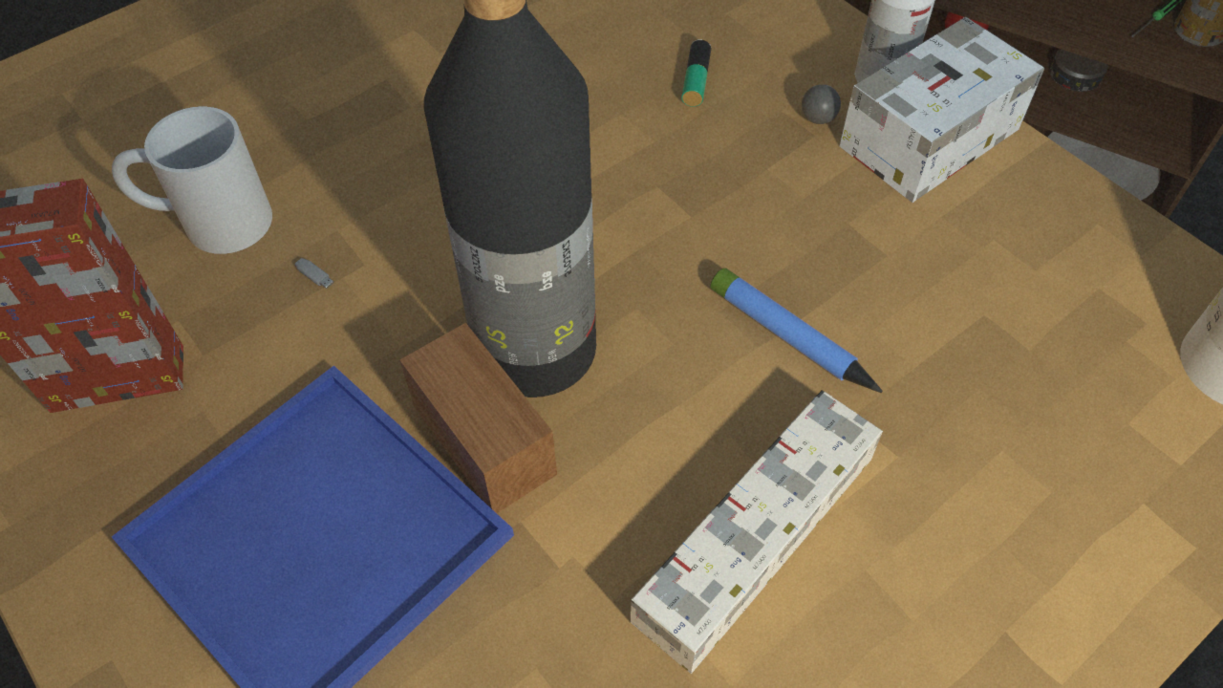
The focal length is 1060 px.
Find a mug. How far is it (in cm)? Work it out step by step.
Position in the image: (209, 192)
Edges: (154, 126), (251, 245)
Size in the image = √((251 − 154)² + (245 − 126)²) = 154 px
Actual size ≈ 10.7 cm
Depth = focal length × actual size / size in the image = 1060 × 10.7 / 154 = 73.6 cm
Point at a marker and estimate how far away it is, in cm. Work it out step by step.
Position in the image: (791, 329)
Edges: (715, 275), (881, 392)
Size in the image = √((881 − 715)² + (392 − 275)²) = 203 px
Actual size ≈ 14.3 cm
Depth = focal length × actual size / size in the image = 1060 × 14.3 / 203 = 74.7 cm
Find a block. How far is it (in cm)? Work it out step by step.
Position in the image: (481, 418)
Edges: (429, 344), (534, 488)
Size in the image = √((534 − 429)² + (488 − 344)²) = 178 px
Actual size ≈ 11.5 cm
Depth = focal length × actual size / size in the image = 1060 × 11.5 / 178 = 68.5 cm
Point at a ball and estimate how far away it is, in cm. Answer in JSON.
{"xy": [821, 104], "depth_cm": 85.6}
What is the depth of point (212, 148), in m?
0.801
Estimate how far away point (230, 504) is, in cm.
68.3
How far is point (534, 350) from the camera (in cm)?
68.4
